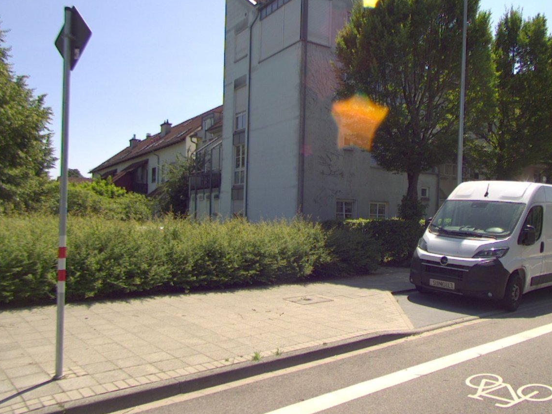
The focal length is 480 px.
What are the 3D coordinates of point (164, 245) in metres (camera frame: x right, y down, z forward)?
(-2.12, 0.72, 9.24)

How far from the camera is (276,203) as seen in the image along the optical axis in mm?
21482

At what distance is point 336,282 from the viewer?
417 inches

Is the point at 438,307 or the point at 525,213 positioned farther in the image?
the point at 525,213

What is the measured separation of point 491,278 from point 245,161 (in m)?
16.8

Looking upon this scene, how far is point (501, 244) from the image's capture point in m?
8.76

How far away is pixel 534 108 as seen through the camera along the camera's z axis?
680 inches

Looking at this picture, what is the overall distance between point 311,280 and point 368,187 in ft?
39.5

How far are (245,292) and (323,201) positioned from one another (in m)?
12.2

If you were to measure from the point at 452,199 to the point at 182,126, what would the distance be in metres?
38.7

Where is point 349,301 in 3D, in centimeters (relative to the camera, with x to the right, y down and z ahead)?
(130, 161, 849)

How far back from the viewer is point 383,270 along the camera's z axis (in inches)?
509

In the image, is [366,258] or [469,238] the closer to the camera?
[469,238]

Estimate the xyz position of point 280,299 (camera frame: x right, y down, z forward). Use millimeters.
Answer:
(75, 1539, 8263)

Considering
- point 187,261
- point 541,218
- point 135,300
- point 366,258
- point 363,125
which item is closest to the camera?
point 135,300

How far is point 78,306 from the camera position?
708 cm

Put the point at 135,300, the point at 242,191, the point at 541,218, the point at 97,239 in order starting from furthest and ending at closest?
the point at 242,191 → the point at 541,218 → the point at 97,239 → the point at 135,300

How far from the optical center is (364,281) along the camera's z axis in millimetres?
10726

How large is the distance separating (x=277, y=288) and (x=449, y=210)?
404cm

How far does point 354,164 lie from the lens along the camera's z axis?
70.7ft

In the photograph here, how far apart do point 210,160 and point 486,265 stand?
26917mm

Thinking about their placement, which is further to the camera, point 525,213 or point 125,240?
point 525,213

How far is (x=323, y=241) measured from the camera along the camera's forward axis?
11353mm
